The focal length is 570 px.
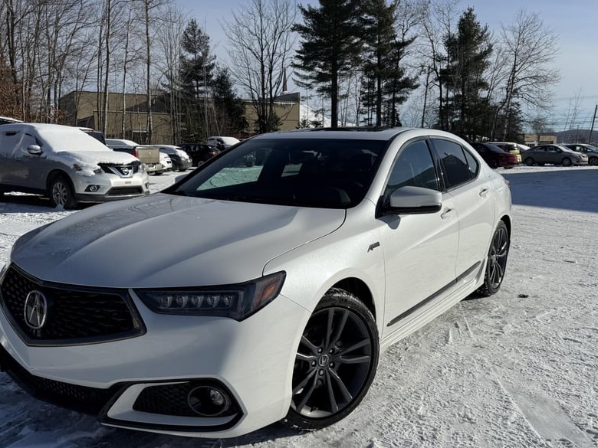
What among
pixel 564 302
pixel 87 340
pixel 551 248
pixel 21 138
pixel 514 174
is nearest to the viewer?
pixel 87 340

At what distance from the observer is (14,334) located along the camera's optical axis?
265 centimetres

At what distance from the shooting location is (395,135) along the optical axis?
4.04 metres

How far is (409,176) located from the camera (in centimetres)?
389

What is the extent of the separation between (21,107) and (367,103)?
29725mm

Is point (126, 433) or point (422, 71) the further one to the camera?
point (422, 71)

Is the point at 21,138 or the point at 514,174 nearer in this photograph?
the point at 21,138

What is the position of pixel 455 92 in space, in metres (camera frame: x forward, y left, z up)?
(54.21, -14.40, 12.13)

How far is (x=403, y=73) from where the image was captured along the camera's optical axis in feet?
167

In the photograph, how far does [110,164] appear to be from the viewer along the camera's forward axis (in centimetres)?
1062

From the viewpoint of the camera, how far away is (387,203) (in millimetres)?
3443

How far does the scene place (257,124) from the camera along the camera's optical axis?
51.3 m

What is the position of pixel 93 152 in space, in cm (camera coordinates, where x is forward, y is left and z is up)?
(1101, 402, 141)

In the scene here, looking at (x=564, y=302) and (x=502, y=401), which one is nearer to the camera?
(x=502, y=401)

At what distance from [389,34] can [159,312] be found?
47.9m

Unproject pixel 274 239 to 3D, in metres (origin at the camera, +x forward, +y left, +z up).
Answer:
(2.77, 0.12, -0.08)

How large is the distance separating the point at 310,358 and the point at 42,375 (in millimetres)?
1228

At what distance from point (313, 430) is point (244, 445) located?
1.19 feet

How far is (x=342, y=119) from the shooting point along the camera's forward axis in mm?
52188

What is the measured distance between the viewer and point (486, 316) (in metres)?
4.88

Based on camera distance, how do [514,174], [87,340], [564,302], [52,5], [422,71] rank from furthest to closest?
[422,71] → [52,5] → [514,174] → [564,302] → [87,340]

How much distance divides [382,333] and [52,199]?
9.09m

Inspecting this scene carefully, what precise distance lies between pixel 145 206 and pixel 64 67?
115 ft
